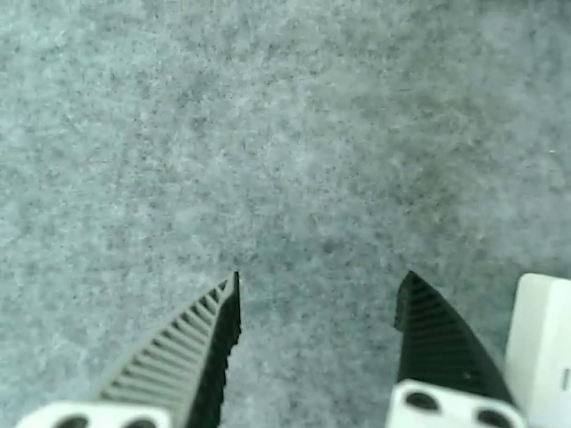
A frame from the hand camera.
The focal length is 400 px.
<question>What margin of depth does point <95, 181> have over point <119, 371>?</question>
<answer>It's 48 millimeters farther away.</answer>
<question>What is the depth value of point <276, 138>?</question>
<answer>Point <276, 138> sits about 131 millimeters away.</answer>
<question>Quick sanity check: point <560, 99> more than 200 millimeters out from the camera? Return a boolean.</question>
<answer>false</answer>
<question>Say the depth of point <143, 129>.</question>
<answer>The depth is 131 millimeters.</answer>
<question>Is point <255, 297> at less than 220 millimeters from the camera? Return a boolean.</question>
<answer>true</answer>
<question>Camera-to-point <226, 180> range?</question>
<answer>Around 133 millimeters.</answer>
